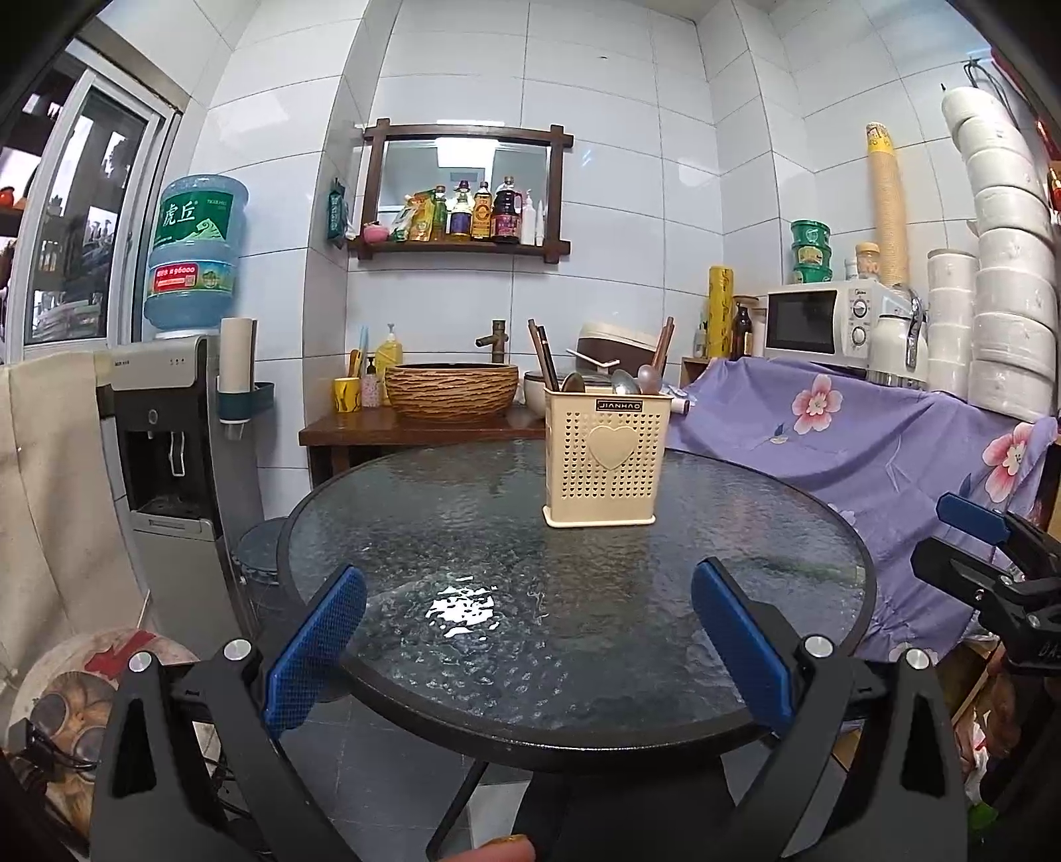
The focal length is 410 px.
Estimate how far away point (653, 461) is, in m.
0.458
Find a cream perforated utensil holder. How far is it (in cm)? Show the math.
Location: (605, 458)
Endpoints: (546, 457), (662, 459)
Size in the image = √((662 − 546)² + (459 − 457)²) = 116 px
True size ≈ 13.6 cm
Depth = focal length × true size ÷ size in the image = 410 × 13.6 ÷ 116 = 48.1 cm
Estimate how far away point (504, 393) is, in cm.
109.1
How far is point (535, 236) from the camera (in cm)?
127.8
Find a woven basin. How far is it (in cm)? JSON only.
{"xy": [451, 388], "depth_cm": 99.9}
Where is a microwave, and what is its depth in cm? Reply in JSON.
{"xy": [823, 322], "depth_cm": 90.6}
